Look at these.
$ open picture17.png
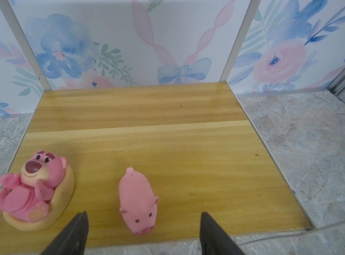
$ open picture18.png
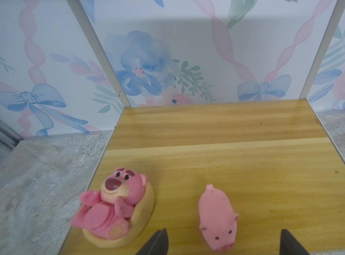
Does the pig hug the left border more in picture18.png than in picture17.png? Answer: No
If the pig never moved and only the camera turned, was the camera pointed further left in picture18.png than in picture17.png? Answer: Yes
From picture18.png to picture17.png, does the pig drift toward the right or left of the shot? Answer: Left
